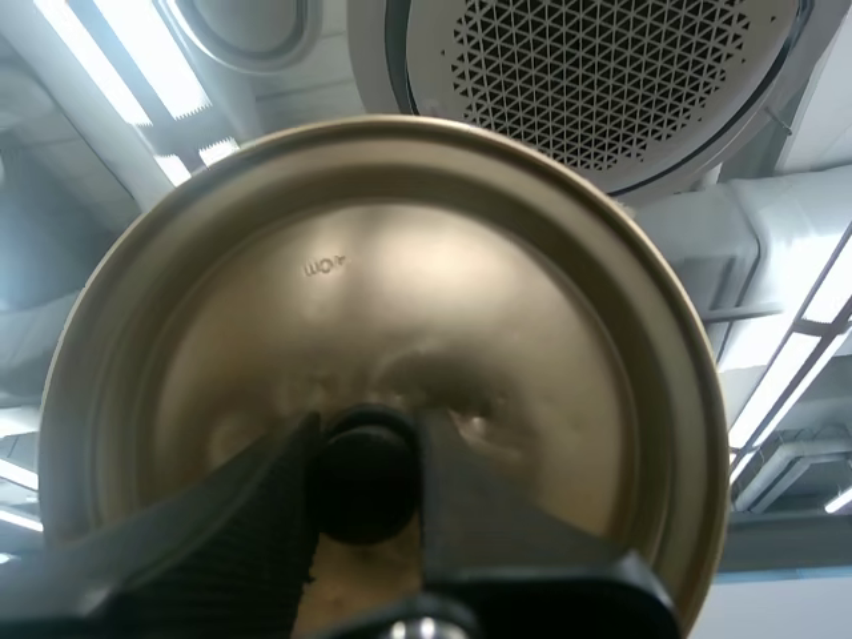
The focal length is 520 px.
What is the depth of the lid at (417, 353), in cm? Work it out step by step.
True span: about 17.0 cm
Opposite edges: (75, 308), (720, 394)
Apparent span = sqrt((720 - 75)^2 + (394 - 308)^2) = 651 px
Depth = focal length * true span / apparent span = 520 * 17.0 / 651 = 13.6 cm
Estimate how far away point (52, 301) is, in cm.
274.9
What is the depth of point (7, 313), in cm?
271.6
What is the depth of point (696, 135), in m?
1.24
